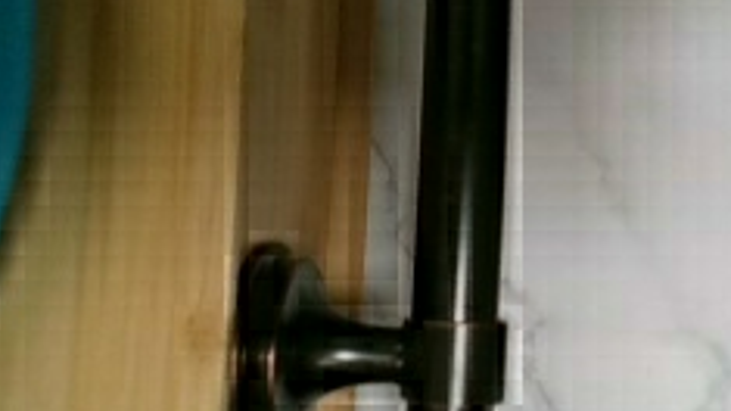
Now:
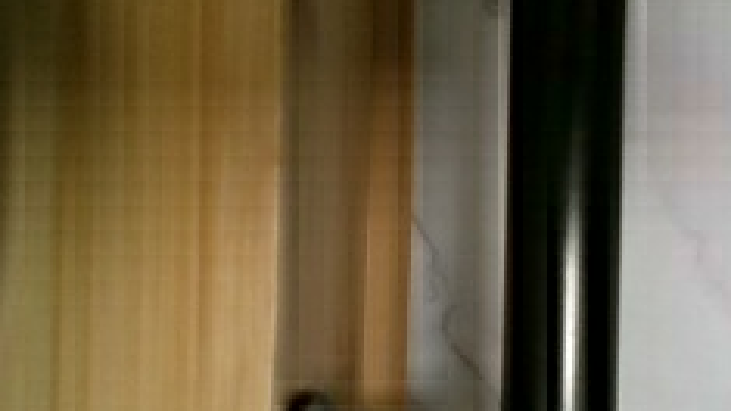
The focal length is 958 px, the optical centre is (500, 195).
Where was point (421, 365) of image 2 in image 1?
[377, 264]
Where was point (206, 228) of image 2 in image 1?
[191, 82]
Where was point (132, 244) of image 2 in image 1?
[139, 92]
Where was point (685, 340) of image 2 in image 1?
[591, 247]
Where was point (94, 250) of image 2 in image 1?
[113, 96]
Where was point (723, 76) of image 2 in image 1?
[625, 32]
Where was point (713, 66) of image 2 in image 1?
[618, 24]
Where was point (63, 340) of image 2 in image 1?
[90, 158]
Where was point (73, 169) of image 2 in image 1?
[99, 40]
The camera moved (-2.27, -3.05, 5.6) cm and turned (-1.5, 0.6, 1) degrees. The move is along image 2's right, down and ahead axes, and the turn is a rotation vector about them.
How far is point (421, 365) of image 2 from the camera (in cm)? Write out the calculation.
In image 1: (377, 264)
Lens distortion: small
Corrected for the turn = (377, 264) rotated by (1.5, -0.6, -1) degrees = (368, 241)
Shift in y = 241 - 365 = -124 px
Pixels from centre = 241 - 195 = 46 px
Depth = (focal length * move down - pixels from centre * move ahead) / shift = (958 * (-3.05) - 46 * 5.6) / (-124) = (-2921.9 - 257.6) / (-124) = -3179.5 / (-124) = 25.6 cm
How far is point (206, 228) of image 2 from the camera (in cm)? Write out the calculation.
In image 1: (191, 82)
Lens distortion: small
Corrected for the turn = (191, 82) rotated by (1.5, -0.6, -1) degrees = (177, 62)
Shift in y = 62 - 228 = -166 px
Pixels from centre = 62 - 195 = -133 px
Depth = (focal length * move down - pixels from centre * move ahead) / shift = (958 * (-3.05) - (-133) * 5.6) / (-166) = (-2921.9 - (-744.8)) / (-166) = -2177.1 / (-166) = 13.1 cm
